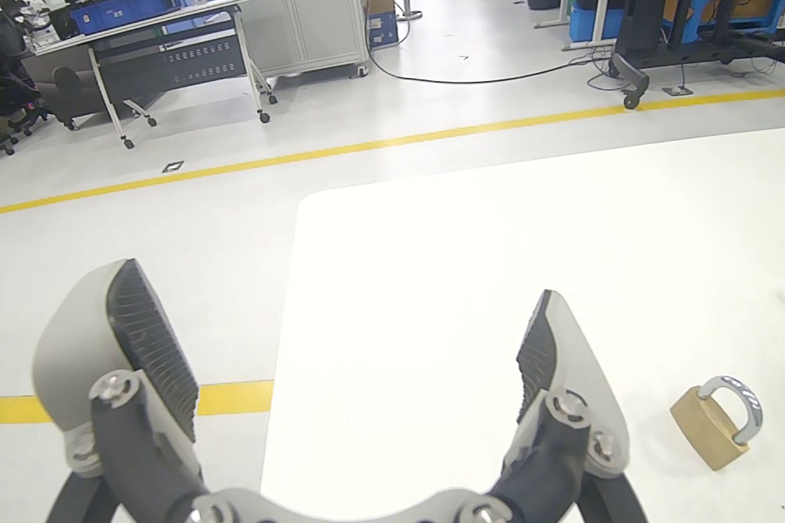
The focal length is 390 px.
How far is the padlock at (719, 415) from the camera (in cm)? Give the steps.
True span ≈ 4.3 cm
Edge pixels: (698, 386), (746, 450)
Span in pixels = sqrt((746 - 698)^2 + (450 - 386)^2) = 80 px
Distance from the camera = focal length * true span / span in pixels = 390 * 4.3 / 80 = 21.0 cm
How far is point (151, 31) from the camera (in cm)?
255.9
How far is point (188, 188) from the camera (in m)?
2.176
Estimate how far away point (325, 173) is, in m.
2.035
